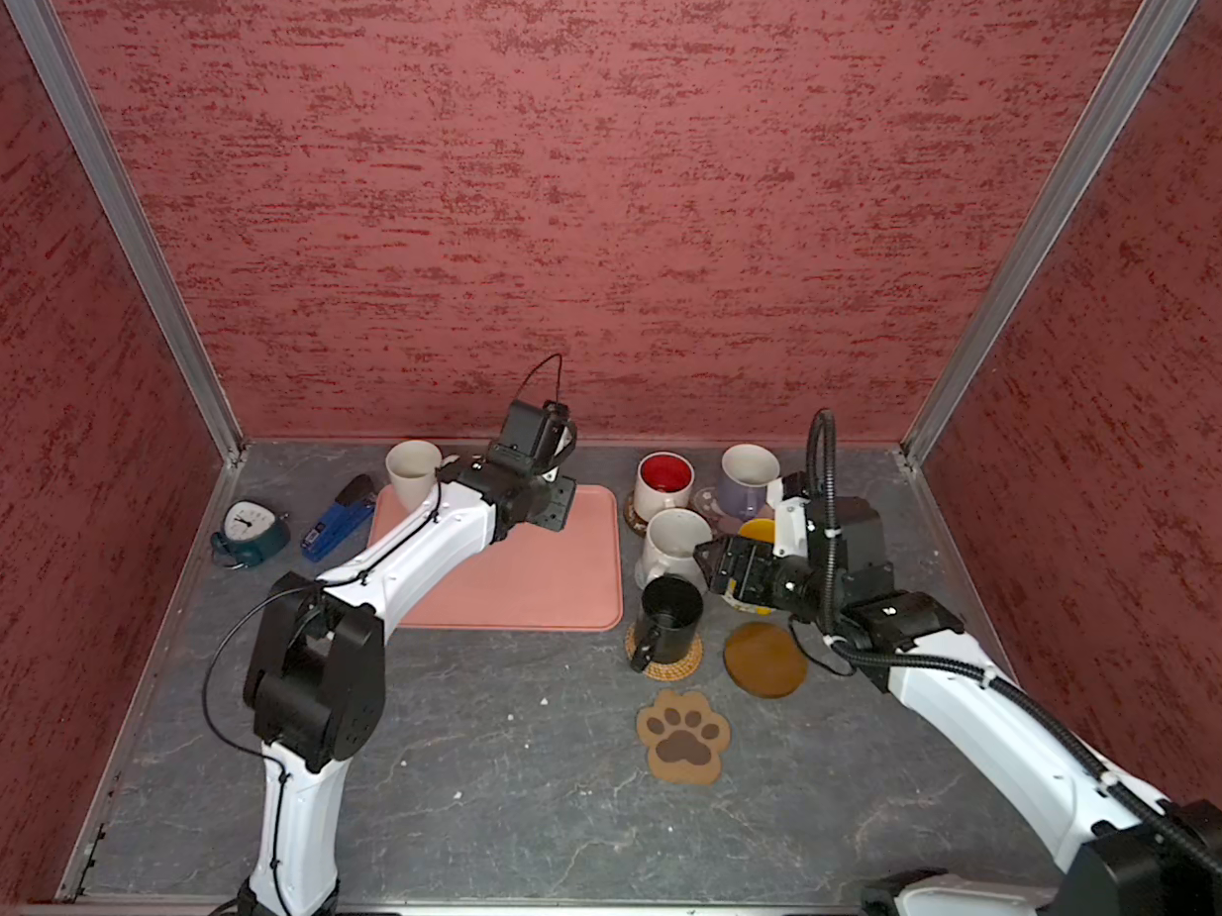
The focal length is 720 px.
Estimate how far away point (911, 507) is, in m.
1.18
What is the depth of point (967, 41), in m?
0.79
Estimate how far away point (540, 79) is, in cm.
81.0
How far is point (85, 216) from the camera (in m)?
0.90
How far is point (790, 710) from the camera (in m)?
0.94
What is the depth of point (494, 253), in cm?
98.6
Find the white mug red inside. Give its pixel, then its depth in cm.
(663, 479), 108.7 cm
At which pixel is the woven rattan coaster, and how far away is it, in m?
(678, 669), 0.972 m
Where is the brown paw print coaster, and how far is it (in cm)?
(685, 737), 91.2 cm
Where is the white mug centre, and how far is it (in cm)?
(672, 535), 103.3 cm
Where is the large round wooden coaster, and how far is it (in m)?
(764, 660), 0.978 m
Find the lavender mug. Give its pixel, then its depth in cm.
(748, 468), 113.6 cm
